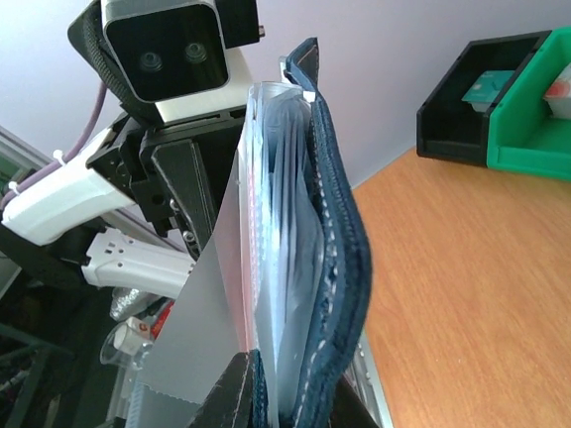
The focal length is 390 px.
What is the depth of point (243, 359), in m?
0.09
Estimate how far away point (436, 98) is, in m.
0.57
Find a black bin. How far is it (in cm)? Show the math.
Position in the image: (452, 132)
Opposite edges: (442, 159), (500, 37)
Size in pixels = √((500 - 442)² + (159 - 37)²) = 135 px
True size ≈ 18.8 cm
Depth = focal length × true size / size in pixels = 390 × 18.8 / 135 = 54.3 cm
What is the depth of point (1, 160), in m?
0.75
